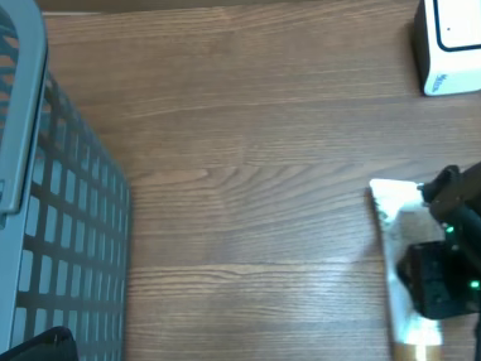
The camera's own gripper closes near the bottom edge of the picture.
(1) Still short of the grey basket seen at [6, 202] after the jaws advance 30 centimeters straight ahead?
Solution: No
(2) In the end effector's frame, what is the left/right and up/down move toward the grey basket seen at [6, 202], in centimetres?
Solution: left: 15.4, then down: 2.6
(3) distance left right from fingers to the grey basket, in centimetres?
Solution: left: 15.4
